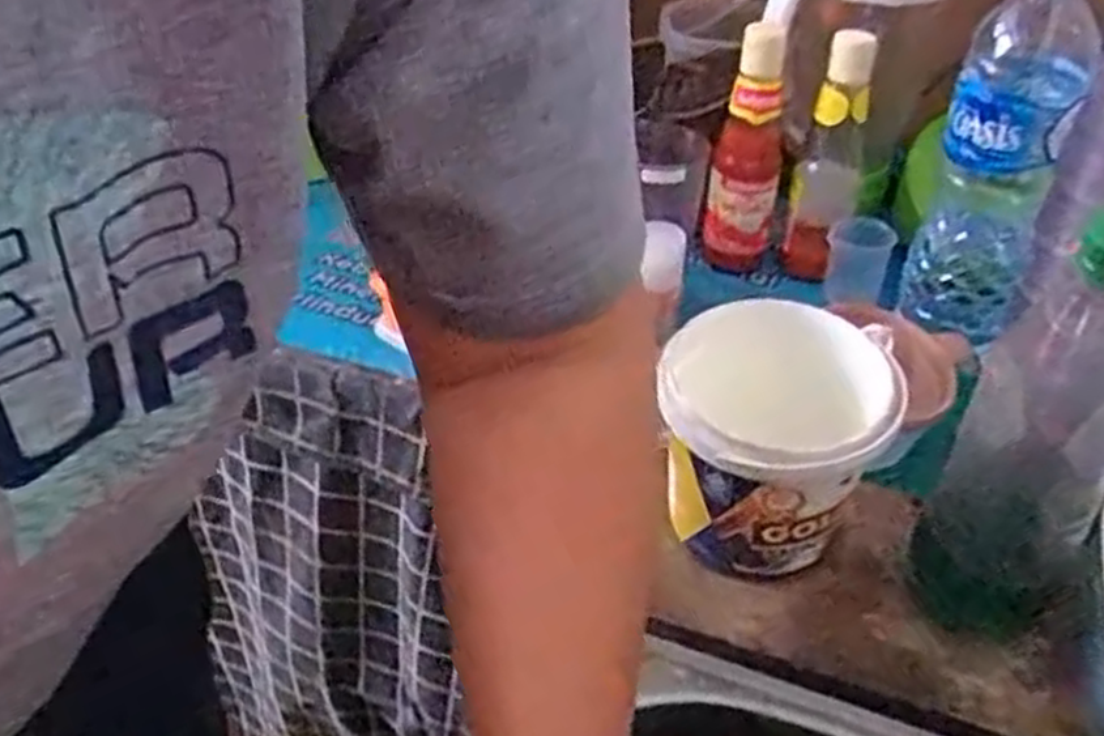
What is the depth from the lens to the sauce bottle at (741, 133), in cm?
87.3
